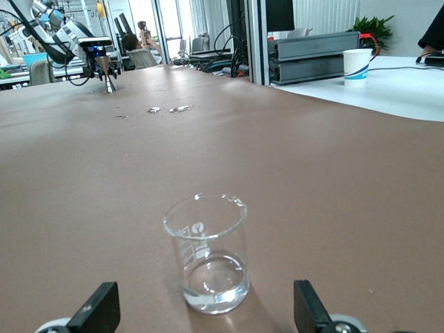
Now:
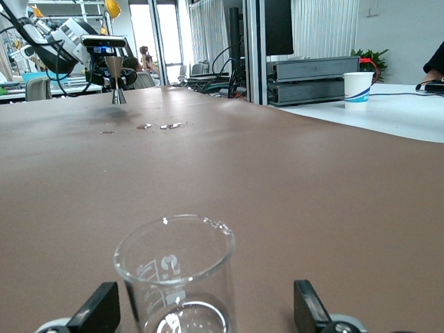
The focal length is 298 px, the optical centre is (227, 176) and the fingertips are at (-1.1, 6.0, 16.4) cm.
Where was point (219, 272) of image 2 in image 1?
[237, 234]
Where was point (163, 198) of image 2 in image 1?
[177, 179]
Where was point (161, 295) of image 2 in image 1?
[192, 252]
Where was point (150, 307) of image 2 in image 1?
[186, 260]
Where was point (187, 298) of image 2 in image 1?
[211, 253]
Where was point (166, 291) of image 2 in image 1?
[196, 248]
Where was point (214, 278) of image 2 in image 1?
[233, 238]
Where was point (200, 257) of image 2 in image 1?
[220, 223]
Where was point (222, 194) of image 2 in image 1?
[232, 174]
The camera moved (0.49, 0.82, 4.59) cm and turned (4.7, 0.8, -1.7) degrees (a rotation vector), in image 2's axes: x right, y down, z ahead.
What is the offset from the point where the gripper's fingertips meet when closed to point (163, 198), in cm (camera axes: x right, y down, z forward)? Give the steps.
Match in image 1: (177, 179)
Lens distortion: small
With the camera's turn undone = (177, 179) rotated by (-4.7, -0.8, 1.7) degrees = (172, 202)
Shift in x = 172 - 163 = 9 px, too small to triangulate
Depth ~ 30.1 cm
Right of the camera = (x - centre x) * depth / focal length = (163 - 227) * 30.1 / 298 = -6.5 cm
Down from the camera = (y - centre y) * depth / focal length = (198 - 176) * 30.1 / 298 = 2.2 cm
Offset = (right, down, depth) - fingertips = (-6.5, 2.2, 30.1) - (-1.1, 6.0, 16.4) = (-5.4, -3.8, 13.7) cm
Between the fingers? no
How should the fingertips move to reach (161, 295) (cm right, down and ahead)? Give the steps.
Match in image 1: (192, 252)
Lens distortion: small
With the camera's turn undone = (192, 252) rotated by (-4.7, -0.8, 1.7) degrees = (184, 278)
Shift in x = 184 - 161 = 23 px
Pixels from centre = 184 - 227 = -43 px
Depth = (focal length * move right - pixels from centre * move ahead) / shift = (298 * 0.49 - (-43) * 4.59) / 23 = (146.02 - (-197.37)) / 23 = 343.39 / 23 = 14.9 cm
Right of the camera = (x - centre x) * depth / focal length = (161 - 227) * 14.9 / 298 = -3.3 cm
Down from the camera = (y - centre y) * depth / focal length = (295 - 176) * 14.9 / 298 = 6.0 cm
Offset = (right, down, depth) - fingertips = (-3.3, 6.0, 14.9) - (-1.1, 6.0, 16.4) = (-2.2, 0.0, -1.5) cm
Between the fingers? maybe
